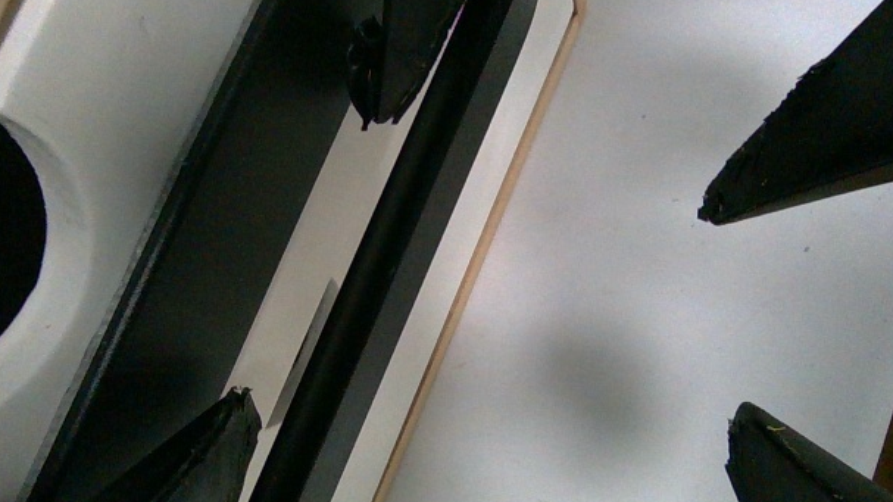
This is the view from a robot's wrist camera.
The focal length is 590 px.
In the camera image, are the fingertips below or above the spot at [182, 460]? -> In the camera image, the fingertips are above the spot at [182, 460].
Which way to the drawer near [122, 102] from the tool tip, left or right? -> To line up with the drawer near [122, 102], the gripper must shift left.
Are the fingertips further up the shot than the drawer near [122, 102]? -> No.
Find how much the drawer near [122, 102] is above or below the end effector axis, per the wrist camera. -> Aligning the fingers with the drawer near [122, 102], as seen in the wrist camera, takes a vertical move of 5.1 centimetres up.
